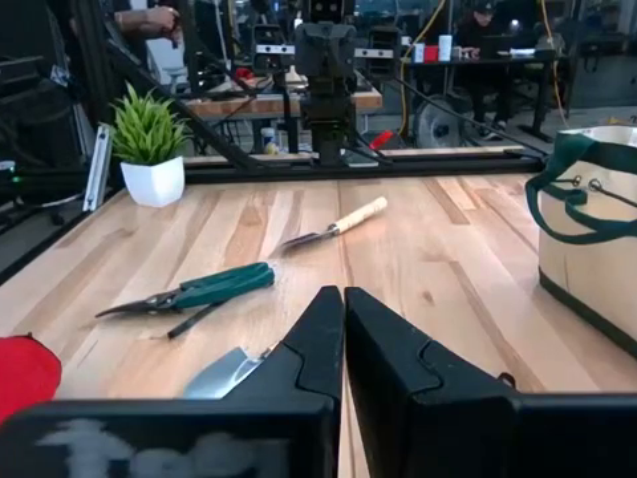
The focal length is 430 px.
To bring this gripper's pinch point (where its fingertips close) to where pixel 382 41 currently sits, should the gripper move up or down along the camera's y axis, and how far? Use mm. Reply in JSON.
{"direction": "up", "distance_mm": 264}

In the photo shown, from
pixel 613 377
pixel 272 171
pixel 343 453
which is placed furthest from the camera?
pixel 272 171

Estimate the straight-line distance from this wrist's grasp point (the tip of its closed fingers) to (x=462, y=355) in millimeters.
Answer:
260

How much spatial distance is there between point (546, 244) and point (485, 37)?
14.698 feet

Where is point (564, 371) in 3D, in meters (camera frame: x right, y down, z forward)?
(0.180, 0.096, 0.317)

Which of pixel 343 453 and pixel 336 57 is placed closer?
pixel 343 453

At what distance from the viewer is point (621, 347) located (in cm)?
33.2

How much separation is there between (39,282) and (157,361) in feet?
0.708

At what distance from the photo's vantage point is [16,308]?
1.347 ft

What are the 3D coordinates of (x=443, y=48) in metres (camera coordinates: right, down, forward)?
(1.202, -1.826, 4.129)

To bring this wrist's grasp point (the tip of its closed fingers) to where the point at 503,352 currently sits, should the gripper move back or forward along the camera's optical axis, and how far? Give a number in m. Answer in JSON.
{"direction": "forward", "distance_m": 0.227}

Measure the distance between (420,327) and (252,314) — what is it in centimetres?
14.9

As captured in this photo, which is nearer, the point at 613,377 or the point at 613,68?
the point at 613,377

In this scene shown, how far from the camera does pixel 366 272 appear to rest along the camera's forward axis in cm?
45.7

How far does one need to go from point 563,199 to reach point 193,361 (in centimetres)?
32.0

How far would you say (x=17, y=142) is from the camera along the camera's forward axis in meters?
0.764

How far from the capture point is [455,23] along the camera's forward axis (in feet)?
13.473

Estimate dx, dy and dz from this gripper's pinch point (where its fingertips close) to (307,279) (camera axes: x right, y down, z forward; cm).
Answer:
(-2.0, 2.4, 33.7)

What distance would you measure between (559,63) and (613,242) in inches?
195.25

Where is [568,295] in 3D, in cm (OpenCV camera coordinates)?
(21.6, 4.9, 37.5)

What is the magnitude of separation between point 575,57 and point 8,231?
16.899 feet

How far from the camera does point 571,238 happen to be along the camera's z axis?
1.085 ft

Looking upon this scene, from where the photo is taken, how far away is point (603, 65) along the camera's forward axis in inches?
169.43

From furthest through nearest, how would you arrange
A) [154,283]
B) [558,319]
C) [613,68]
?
1. [613,68]
2. [154,283]
3. [558,319]

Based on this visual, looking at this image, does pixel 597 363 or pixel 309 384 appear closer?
pixel 309 384

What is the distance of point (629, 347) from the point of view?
0.322m

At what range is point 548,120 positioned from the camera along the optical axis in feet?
15.484
